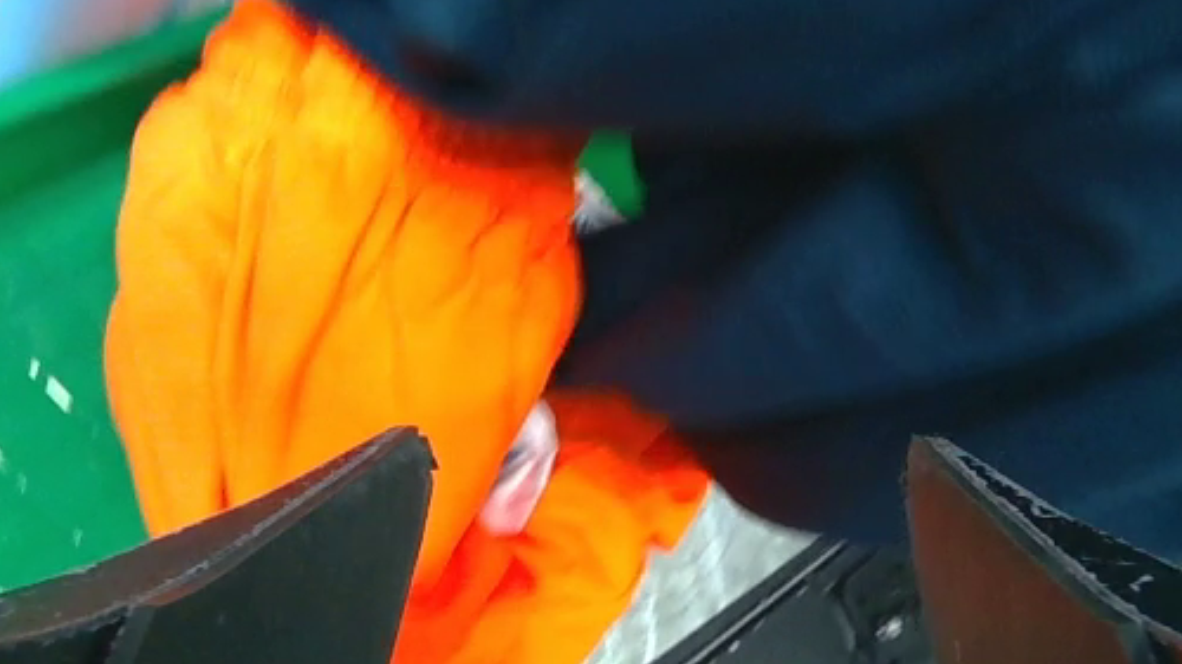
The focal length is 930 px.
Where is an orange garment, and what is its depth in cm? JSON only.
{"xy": [329, 315], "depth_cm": 26.7}
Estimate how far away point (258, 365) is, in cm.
26.9
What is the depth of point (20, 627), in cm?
7.2
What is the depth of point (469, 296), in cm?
27.3
